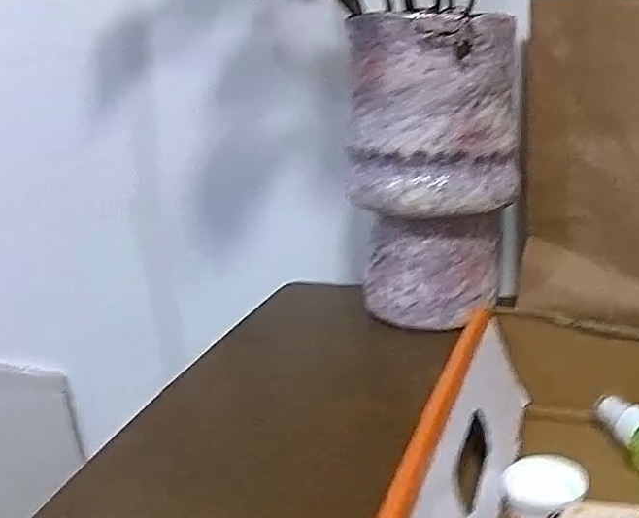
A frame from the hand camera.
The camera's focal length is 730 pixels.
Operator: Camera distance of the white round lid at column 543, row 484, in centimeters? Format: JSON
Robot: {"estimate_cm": 32.3}
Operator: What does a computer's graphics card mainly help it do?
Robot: Render images and video
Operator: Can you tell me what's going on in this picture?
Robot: A mottled pinkish-purple vase with dark stems stands on a brown surface against a pale wall, beside an open box holding a few items and a piece of brown paper or card.
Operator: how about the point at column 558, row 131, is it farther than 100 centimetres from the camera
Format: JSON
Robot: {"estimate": false}
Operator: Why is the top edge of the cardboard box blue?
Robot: The visible edge of the box is actually orange, not blue.
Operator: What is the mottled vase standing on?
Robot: A brown tabletop
